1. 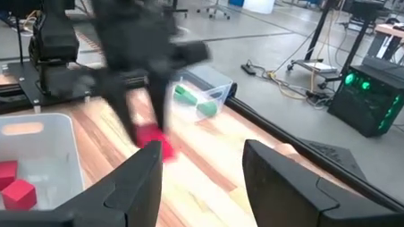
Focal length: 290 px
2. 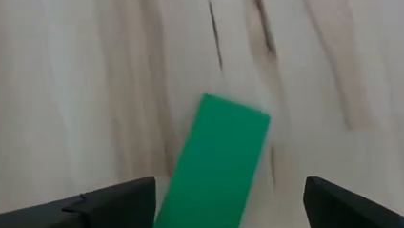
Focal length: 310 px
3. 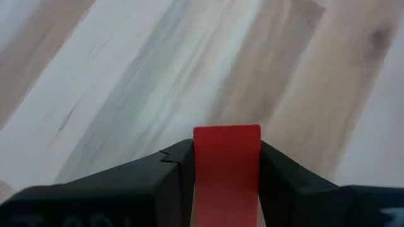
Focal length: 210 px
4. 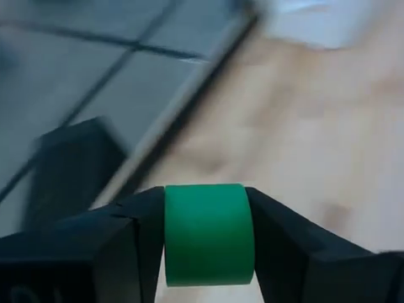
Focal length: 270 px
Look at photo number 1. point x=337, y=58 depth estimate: 13 ft
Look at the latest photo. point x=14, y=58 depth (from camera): 8 ft
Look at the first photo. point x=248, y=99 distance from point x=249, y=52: 5 ft
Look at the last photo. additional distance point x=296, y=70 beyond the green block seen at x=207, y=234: 1 ft
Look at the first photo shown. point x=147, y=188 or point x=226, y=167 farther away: point x=226, y=167
